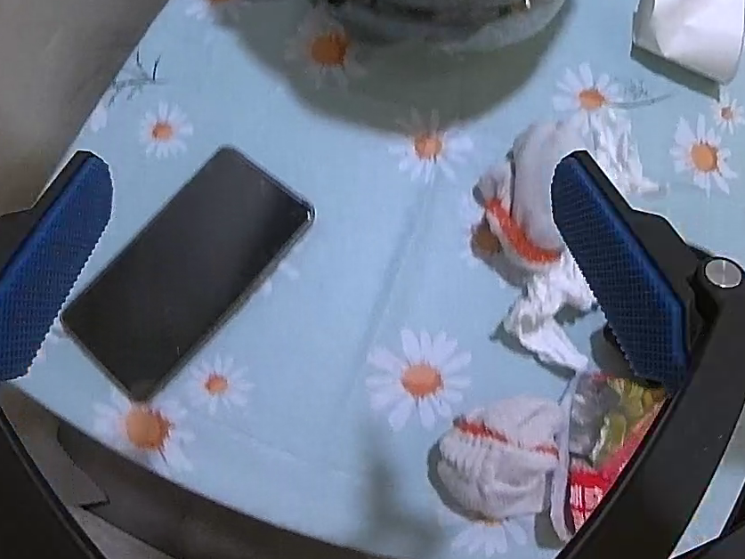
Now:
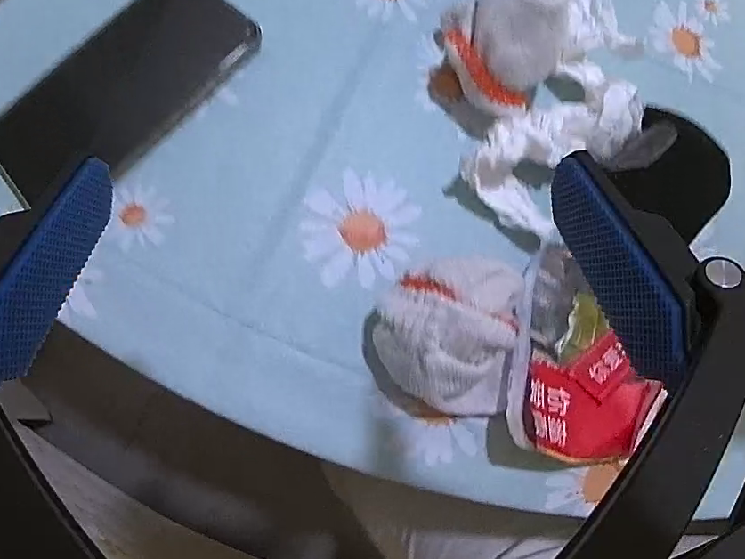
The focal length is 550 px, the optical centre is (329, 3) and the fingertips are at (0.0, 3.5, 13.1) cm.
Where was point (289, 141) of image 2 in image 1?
[349, 307]
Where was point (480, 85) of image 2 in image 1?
[519, 251]
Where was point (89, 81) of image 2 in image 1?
[156, 264]
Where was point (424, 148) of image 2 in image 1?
[470, 301]
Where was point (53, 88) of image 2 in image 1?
[124, 271]
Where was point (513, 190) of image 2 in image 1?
[550, 330]
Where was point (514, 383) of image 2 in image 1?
[556, 488]
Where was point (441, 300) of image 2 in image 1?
[495, 444]
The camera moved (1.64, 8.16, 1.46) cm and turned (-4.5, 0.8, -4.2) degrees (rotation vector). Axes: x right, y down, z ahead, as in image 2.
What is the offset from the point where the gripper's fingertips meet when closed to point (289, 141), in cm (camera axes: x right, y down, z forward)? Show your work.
In image 1: (349, 307)
Lens distortion: too large to triangulate
Depth ≈ 28.3 cm
Right of the camera ≈ -2.1 cm
Down from the camera ≈ 7.3 cm
Offset = (right, down, depth) − fingertips = (-2.1, 7.3, 28.3) − (0.0, 3.5, 13.1) = (-2.1, 3.8, 15.2) cm
Between the fingers? no
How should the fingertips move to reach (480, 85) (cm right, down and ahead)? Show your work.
In image 1: (519, 251)
Lens distortion: too large to triangulate
Depth ≈ 27.1 cm
Right of the camera ≈ 7.7 cm
Down from the camera ≈ 4.2 cm
Offset = (right, down, depth) − fingertips = (7.7, 4.2, 27.1) − (0.0, 3.5, 13.1) = (7.7, 0.7, 14.0) cm
Between the fingers? no
